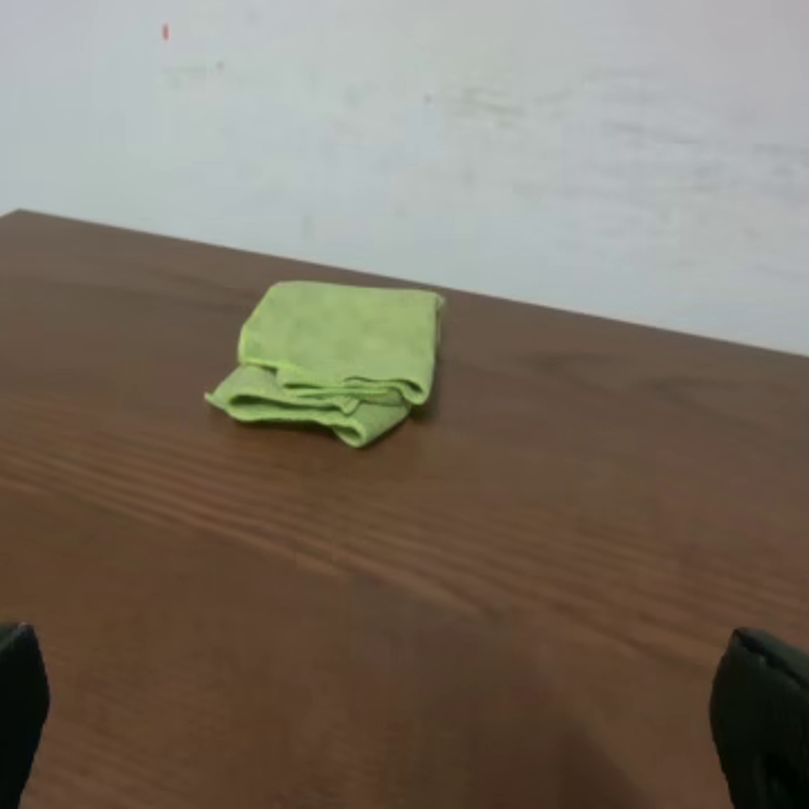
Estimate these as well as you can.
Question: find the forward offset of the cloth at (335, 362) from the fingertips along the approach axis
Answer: ~13.3 in

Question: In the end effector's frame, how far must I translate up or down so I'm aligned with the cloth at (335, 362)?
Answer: down: 3.9 in

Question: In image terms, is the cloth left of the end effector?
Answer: yep

